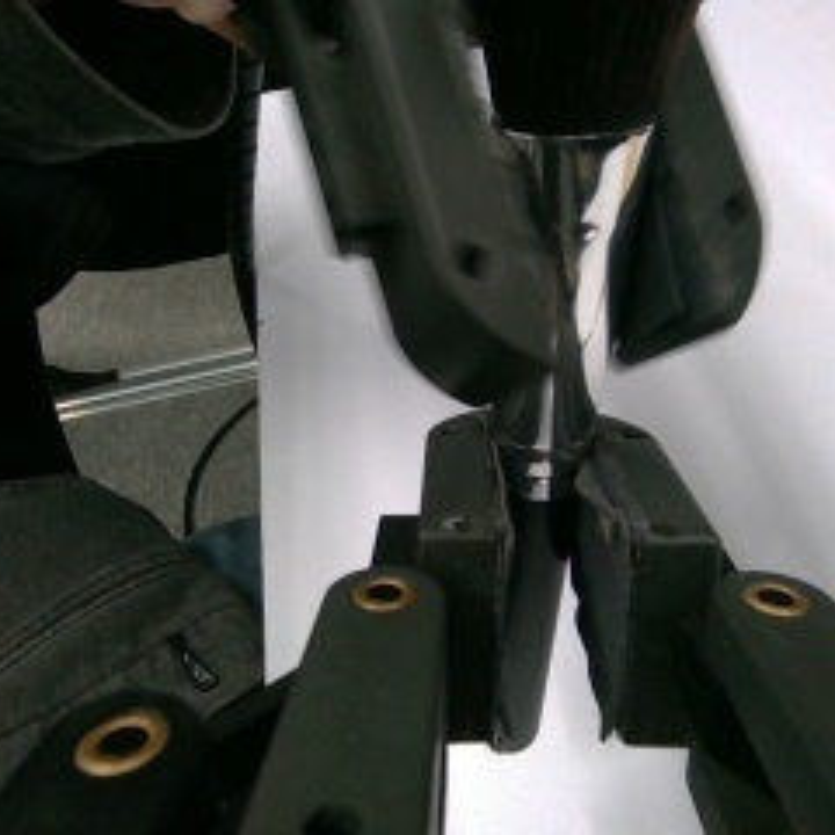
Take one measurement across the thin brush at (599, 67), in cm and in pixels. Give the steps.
True size ≈ 1.6 cm
Opposite edges: (488, 67), (669, 67)
Apparent size = 669 − 488 = 181 px
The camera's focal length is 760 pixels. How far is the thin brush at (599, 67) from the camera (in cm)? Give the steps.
Distance = focal length × true size / apparent size = 760 × 1.6 / 181 = 6.7 cm
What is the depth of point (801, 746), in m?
0.05
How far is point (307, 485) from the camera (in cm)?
25.4
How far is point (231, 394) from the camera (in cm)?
128.7
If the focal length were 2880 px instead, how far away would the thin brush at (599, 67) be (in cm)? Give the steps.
Distance = focal length × true size / apparent size = 2880 × 1.6 / 181 = 25.5 cm
